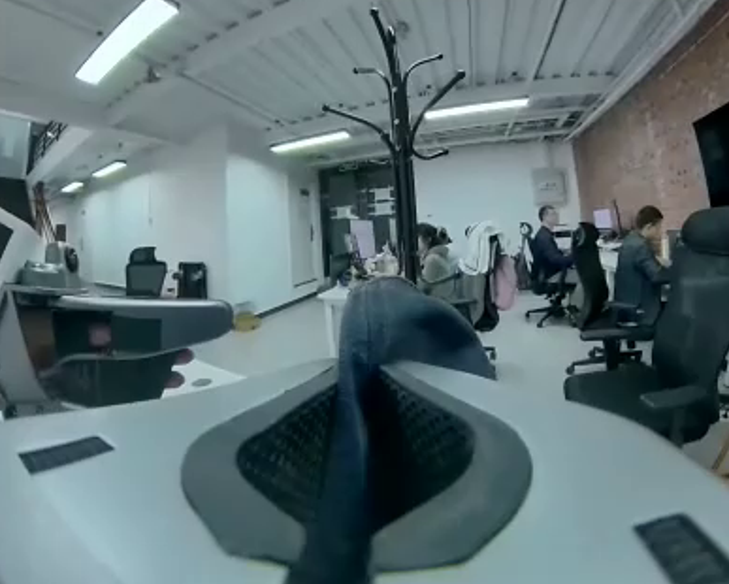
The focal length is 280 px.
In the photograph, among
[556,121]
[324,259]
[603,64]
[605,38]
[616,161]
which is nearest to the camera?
[605,38]

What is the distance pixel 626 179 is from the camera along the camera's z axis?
7.947 feet

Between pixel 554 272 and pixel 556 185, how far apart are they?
6.600ft

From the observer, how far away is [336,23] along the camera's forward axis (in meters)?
1.652

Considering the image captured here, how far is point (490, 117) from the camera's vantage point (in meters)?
3.431

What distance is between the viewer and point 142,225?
4179 millimetres

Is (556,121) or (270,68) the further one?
(556,121)

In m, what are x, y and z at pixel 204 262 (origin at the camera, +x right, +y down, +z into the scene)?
(-2.309, -0.343, 3.807)

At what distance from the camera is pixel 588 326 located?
1.751 metres

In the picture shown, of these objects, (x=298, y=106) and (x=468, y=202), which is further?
(x=468, y=202)

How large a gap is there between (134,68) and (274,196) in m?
2.786

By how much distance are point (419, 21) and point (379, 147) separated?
108.43 inches

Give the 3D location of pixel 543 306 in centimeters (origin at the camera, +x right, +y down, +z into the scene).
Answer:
(243.4, 28.2, 358.2)

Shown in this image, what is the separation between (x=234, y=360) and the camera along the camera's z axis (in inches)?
114.16

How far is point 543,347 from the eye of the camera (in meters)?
2.494

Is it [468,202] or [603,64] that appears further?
[468,202]

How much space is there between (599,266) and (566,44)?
87.94 inches

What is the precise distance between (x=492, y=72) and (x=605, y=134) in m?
1.781

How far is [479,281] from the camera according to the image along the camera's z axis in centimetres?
204.5

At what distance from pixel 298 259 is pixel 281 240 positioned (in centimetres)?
58.8

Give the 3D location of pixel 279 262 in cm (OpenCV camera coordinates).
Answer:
(-142.3, -46.0, 466.9)

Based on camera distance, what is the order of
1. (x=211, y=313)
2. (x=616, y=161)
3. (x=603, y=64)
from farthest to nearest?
(x=616, y=161) → (x=603, y=64) → (x=211, y=313)

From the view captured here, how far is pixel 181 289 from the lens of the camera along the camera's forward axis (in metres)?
3.843
